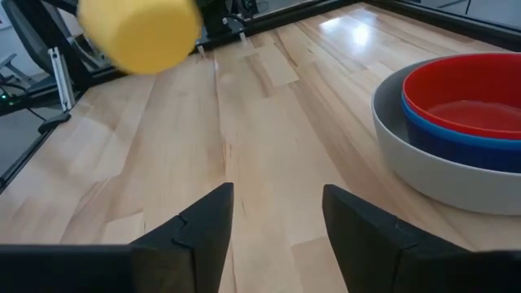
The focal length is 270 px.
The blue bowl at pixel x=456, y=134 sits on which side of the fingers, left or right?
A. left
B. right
B
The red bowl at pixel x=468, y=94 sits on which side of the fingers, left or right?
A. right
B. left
A
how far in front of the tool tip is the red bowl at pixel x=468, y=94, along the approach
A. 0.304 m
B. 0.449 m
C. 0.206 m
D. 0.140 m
D
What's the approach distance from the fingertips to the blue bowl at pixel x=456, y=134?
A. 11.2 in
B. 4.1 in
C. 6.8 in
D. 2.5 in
D
